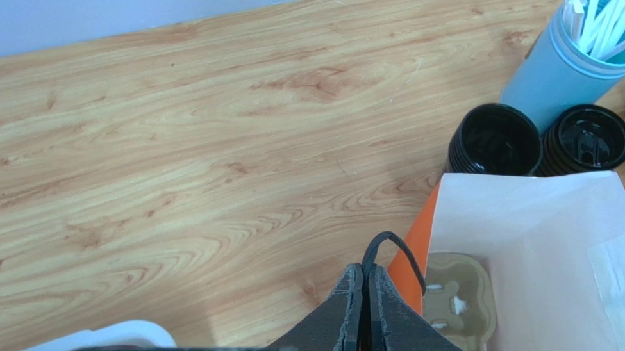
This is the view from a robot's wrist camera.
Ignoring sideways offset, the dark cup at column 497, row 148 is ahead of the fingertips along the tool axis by 30 cm.
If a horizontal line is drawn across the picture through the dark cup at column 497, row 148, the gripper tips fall below it.
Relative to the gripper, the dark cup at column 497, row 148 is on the right.
